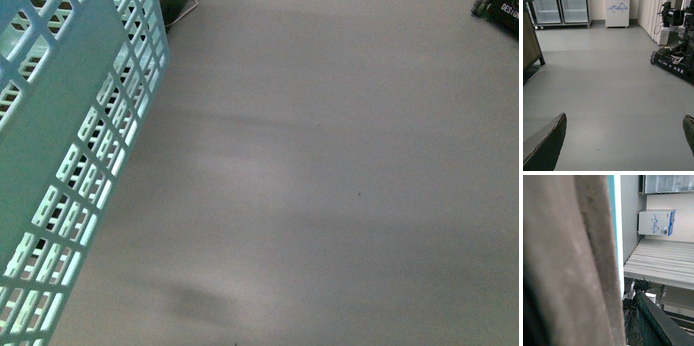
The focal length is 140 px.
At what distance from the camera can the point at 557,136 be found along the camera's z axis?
86 mm

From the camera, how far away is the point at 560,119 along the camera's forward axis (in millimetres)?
90

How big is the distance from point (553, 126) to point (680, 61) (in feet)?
4.378

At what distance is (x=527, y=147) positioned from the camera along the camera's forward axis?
0.068 metres

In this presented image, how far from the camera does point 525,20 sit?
54.29 inches

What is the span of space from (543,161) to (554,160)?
0.012 metres

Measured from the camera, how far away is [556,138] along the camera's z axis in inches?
3.34

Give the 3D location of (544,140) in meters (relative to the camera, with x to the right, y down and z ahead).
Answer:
(-0.033, 0.028, 0.073)

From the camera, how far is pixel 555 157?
8.5 centimetres

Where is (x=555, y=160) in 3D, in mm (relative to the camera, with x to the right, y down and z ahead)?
(-32, 45, 85)

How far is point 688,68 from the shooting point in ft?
3.590

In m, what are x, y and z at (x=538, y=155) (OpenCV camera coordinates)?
(-0.034, 0.034, 0.069)

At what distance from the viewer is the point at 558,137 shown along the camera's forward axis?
86mm

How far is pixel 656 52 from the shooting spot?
1.485 m
